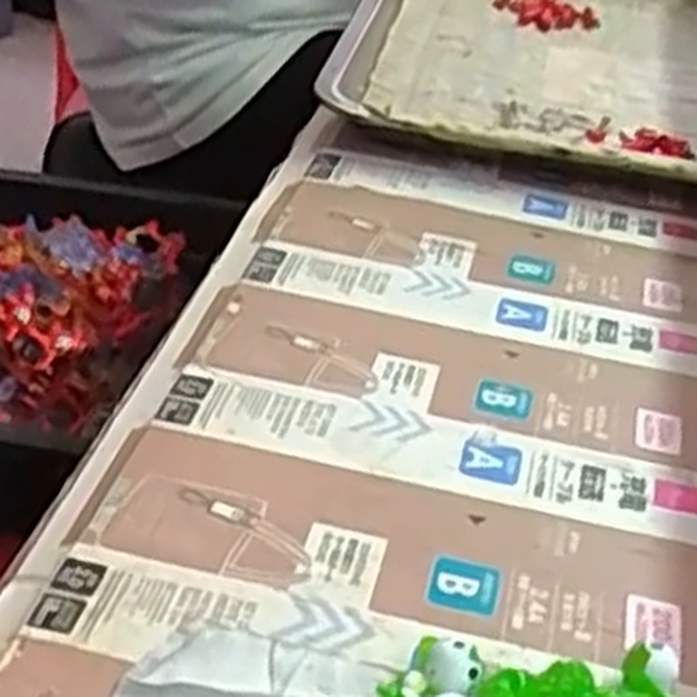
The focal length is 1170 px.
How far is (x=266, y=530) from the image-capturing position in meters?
0.35

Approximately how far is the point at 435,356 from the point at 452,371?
1.2 cm

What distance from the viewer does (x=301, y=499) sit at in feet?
1.20

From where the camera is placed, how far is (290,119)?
1122mm

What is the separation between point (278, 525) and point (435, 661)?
0.08m

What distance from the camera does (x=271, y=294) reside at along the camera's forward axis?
46.3 cm

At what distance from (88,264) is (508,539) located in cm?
51.8

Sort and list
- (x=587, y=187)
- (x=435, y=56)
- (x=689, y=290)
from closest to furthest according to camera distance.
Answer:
1. (x=689, y=290)
2. (x=587, y=187)
3. (x=435, y=56)

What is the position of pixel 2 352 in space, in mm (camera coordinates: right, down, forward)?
(-228, 3, 773)

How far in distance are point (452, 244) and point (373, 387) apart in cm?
10.9

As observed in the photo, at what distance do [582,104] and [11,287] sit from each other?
1.266 feet

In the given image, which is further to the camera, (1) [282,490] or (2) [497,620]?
(1) [282,490]

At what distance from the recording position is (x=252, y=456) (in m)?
0.38

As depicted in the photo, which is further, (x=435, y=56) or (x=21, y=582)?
(x=435, y=56)

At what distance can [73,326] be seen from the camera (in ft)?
2.59

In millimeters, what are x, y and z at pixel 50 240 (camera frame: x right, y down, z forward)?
(-205, -74, 812)

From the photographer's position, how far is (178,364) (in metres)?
0.42

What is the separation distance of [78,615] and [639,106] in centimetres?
46.9

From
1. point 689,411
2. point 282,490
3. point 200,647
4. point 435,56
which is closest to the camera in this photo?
point 200,647

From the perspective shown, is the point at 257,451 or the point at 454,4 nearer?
the point at 257,451

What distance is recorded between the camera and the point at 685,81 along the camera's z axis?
69.8 cm

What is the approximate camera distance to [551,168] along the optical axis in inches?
22.28

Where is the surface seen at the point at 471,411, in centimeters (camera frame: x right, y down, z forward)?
(4.3, 2.2, 41.1)
